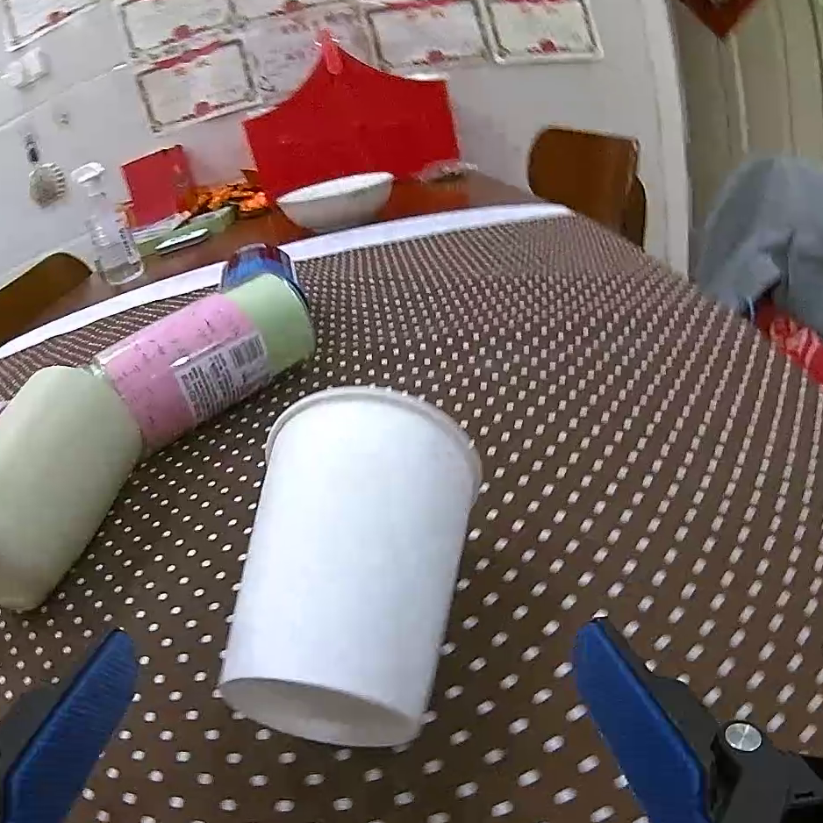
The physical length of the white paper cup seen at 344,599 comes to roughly 10.3 cm.
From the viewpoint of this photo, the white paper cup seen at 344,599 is 12.6 cm away.
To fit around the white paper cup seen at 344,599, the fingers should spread 5.7 cm.
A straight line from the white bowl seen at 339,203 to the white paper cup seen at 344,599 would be 65.4 cm long.
